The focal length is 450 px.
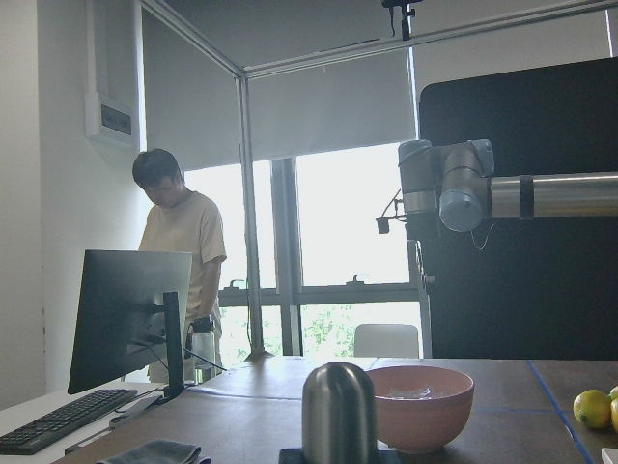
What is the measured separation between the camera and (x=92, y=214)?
7.858 feet

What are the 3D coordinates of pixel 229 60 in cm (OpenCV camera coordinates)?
(-23.8, -51.6, 133.2)

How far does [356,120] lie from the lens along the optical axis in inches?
99.34

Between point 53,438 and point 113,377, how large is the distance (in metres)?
0.203

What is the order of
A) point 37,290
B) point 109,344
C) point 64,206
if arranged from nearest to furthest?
point 109,344 < point 37,290 < point 64,206

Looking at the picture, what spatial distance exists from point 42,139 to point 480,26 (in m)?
1.946

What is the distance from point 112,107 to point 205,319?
1.663 m

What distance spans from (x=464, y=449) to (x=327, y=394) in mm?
645

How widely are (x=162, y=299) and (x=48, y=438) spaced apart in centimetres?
43.1

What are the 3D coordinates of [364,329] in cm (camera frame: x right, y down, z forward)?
(29.7, 51.0, 242.7)

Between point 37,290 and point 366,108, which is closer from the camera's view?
point 37,290

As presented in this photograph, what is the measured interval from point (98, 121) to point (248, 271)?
4.887ft

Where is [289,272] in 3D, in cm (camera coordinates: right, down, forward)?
(-13.1, 24.1, 289.3)

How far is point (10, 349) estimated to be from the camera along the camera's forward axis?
208.4 centimetres

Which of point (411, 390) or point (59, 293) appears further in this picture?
point (59, 293)

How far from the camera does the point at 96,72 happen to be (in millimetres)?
2447

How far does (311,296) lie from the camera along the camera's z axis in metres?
2.879

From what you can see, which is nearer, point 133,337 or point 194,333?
point 133,337

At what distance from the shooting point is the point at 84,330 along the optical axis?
3.310 feet

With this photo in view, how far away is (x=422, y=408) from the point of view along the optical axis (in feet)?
2.083

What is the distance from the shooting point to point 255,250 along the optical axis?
1.520 m

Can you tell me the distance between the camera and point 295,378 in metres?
1.163

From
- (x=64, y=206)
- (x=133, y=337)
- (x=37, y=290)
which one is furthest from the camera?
(x=64, y=206)
